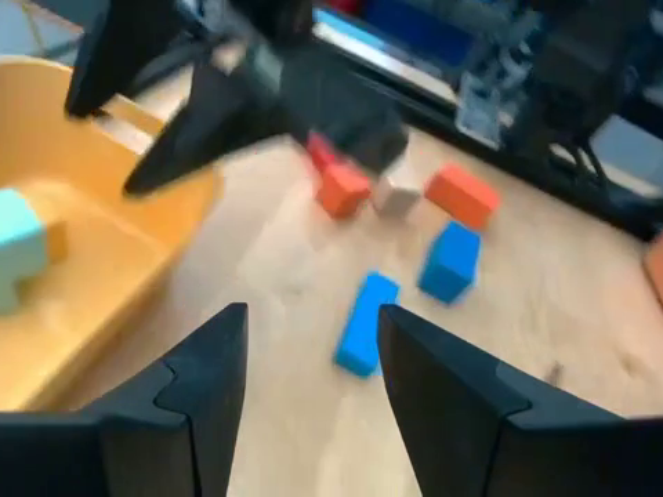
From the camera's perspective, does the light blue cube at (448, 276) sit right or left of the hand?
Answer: Right
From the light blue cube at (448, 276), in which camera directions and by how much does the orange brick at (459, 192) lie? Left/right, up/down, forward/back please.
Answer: 4.3 centimetres to the right / 7.2 centimetres up / 8.3 centimetres forward
